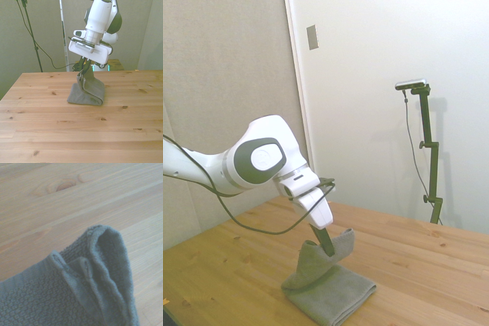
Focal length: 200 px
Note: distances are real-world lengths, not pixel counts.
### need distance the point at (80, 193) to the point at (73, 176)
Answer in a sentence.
I'd say 3 cm.

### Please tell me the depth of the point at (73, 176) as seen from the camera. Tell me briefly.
32 cm.

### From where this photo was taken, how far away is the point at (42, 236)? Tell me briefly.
Depth: 28 cm.

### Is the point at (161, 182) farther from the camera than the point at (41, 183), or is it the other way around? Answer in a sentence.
The point at (161, 182) sits farther back.

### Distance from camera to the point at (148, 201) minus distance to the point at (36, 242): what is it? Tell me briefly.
Roughly 7 cm farther from the camera.

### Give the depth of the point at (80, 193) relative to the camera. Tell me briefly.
Maybe 32 cm.

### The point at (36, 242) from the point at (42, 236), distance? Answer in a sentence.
I get 1 cm.

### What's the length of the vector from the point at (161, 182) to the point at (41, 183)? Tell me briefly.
roughly 21 cm

